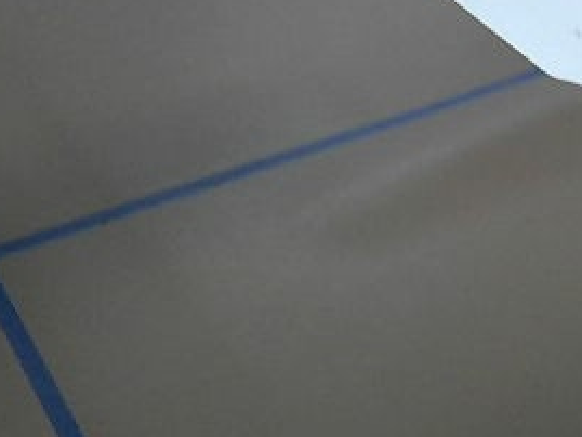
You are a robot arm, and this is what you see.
The camera sees the surface at [243, 65] at a depth of 27.6 in.
The camera sees the surface at [490, 243] at a depth of 22.4 in.
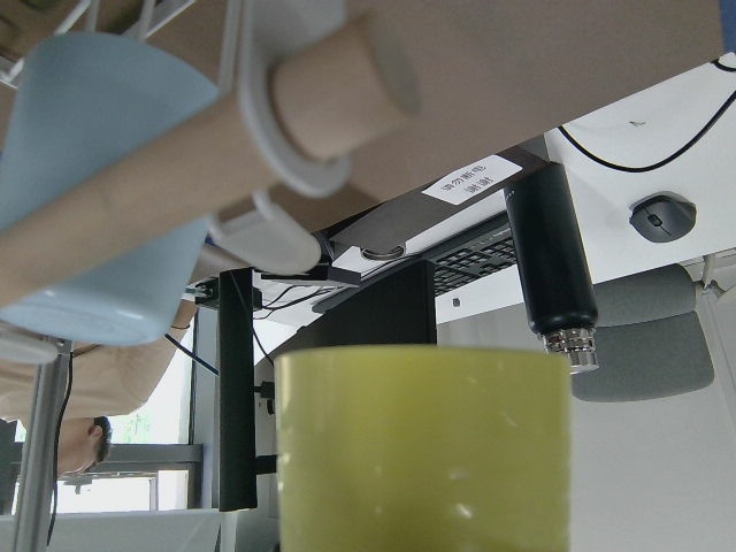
The camera sees the surface at [124, 28] at a depth of 10.2 in.
The camera sees the surface at [411, 162] at a depth of 15.2 in.
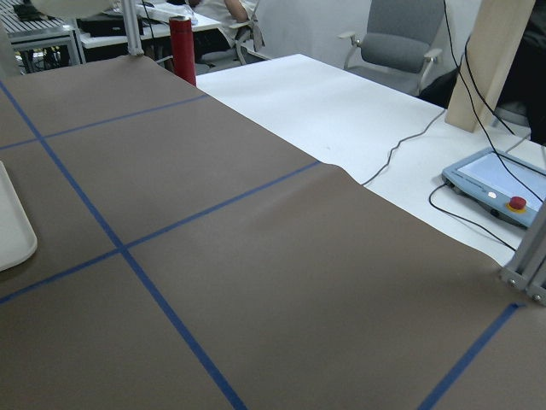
The camera sees the surface at [178, 398] at a depth of 15.4 in.
The camera sees the surface at [336, 360] at a depth of 16.9 in.
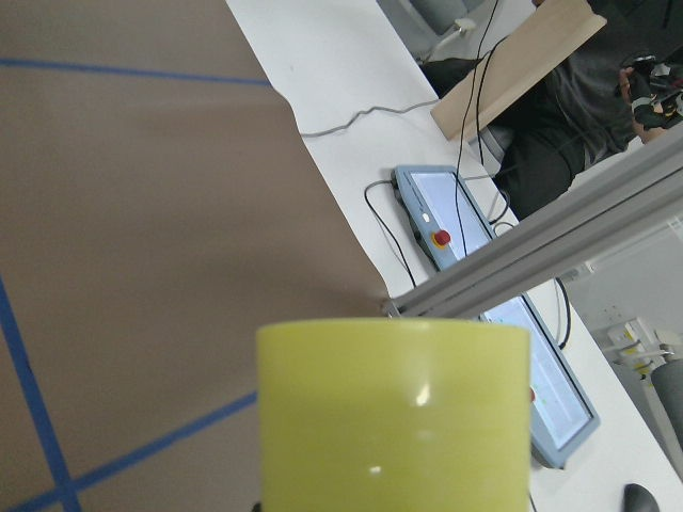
The camera sees the surface at [244, 452] at a depth of 16.8 in.
The camera sees the surface at [382, 184] at a depth of 37.2 in.
